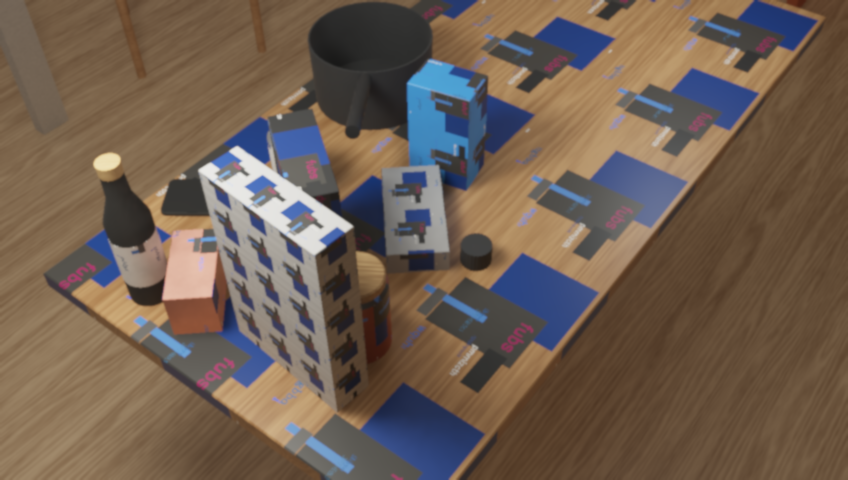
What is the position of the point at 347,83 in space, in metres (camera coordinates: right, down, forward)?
(-0.118, -0.242, 1.383)

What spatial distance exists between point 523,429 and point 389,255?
0.83 meters

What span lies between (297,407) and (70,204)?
155.0 centimetres

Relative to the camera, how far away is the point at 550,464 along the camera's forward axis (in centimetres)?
184.4

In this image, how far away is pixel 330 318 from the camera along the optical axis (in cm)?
95.7

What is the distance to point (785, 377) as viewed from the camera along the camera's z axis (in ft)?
6.52

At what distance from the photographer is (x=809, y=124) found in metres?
2.59

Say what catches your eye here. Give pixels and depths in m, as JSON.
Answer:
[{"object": "box", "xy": [195, 283], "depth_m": 1.130}]

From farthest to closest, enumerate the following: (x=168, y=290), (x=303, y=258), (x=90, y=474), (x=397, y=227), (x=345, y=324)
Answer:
(x=90, y=474) > (x=397, y=227) > (x=168, y=290) > (x=345, y=324) > (x=303, y=258)

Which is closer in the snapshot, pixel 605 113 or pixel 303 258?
pixel 303 258

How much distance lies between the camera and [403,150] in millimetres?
1411

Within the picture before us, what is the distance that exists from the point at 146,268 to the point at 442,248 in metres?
0.39

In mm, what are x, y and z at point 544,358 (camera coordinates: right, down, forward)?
(152, 150, 1133)

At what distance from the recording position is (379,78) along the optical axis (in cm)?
137.1

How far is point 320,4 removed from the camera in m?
3.05

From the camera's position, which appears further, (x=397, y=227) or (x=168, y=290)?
(x=397, y=227)

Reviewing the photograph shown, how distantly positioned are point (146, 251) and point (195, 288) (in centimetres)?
7.8

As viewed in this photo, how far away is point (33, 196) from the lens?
2.41m
